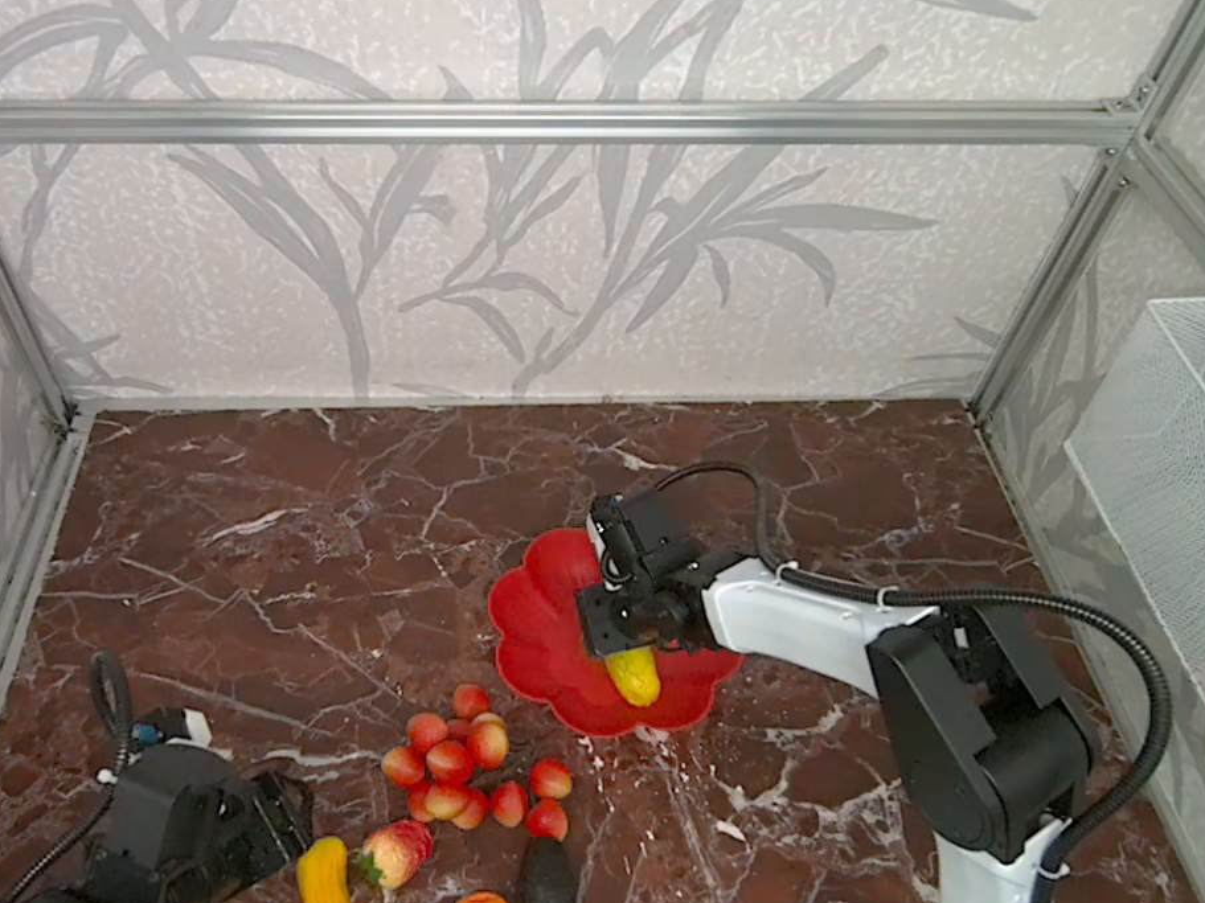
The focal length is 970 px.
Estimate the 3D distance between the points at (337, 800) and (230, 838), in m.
0.23
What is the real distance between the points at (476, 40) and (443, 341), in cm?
37.5
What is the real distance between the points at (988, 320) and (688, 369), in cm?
36.4
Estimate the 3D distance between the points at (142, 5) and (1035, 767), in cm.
93.0
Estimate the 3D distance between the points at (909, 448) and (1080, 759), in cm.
70.8
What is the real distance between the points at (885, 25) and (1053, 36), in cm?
16.3
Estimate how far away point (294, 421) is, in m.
1.24
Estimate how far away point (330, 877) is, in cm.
83.2
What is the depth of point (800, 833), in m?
0.89
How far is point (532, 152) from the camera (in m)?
1.02
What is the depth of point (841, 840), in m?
0.89
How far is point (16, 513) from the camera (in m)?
1.19
